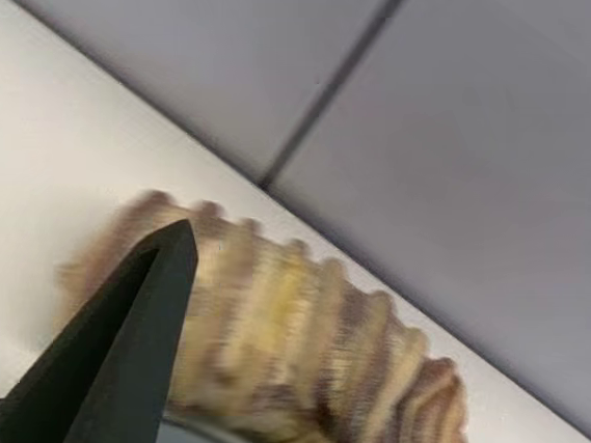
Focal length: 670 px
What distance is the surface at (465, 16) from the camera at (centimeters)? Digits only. 20.4
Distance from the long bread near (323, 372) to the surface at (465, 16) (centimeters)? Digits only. 12.1
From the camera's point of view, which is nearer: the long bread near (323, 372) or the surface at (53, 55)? long bread near (323, 372)
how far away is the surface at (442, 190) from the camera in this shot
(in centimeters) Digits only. 25.1
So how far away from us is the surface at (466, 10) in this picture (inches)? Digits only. 7.9
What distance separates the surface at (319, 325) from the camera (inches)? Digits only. 8.7
